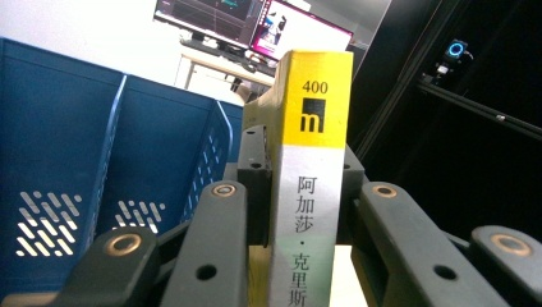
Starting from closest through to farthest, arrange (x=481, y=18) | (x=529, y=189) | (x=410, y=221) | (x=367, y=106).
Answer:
(x=410, y=221) → (x=529, y=189) → (x=481, y=18) → (x=367, y=106)

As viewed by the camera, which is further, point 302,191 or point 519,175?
point 519,175

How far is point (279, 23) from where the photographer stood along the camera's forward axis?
5.690ft

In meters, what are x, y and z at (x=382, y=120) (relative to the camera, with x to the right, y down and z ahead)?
(0.612, -0.179, 1.513)

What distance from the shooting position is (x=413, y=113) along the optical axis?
1.455 metres

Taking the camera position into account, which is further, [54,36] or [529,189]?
[54,36]

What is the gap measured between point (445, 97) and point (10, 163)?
1.490 m

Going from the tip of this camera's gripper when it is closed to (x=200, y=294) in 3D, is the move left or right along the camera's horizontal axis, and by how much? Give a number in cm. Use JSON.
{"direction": "left", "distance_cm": 1.7}

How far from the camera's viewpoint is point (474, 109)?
1159 millimetres

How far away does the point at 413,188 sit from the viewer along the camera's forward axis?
57.24 inches

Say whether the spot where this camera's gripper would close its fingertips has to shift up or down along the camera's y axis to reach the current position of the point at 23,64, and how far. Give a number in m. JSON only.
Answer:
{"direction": "up", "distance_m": 0.064}

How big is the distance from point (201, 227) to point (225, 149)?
6.24 inches

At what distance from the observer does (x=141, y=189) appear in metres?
0.295

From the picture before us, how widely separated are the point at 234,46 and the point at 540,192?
64.15 inches

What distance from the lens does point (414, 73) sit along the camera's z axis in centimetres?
137.0

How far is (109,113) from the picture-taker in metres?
0.246

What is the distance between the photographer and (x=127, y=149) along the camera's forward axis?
0.878ft

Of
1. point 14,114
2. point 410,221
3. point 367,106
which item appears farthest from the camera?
point 367,106

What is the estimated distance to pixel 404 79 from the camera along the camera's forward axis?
1.416 meters

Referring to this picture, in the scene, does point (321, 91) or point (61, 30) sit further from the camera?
point (61, 30)

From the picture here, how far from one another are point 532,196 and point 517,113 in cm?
32.3

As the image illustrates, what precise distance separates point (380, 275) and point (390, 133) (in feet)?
5.343

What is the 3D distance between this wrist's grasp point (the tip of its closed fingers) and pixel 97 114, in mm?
211

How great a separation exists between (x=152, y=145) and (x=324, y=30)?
5.775ft

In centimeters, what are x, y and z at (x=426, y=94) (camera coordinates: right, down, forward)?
(78.7, -30.1, 139.5)

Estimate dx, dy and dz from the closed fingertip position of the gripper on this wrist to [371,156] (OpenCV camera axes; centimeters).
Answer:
(58.3, 2.3, 151.3)

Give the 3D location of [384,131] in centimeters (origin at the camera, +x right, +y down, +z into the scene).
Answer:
(62.7, -12.4, 153.3)
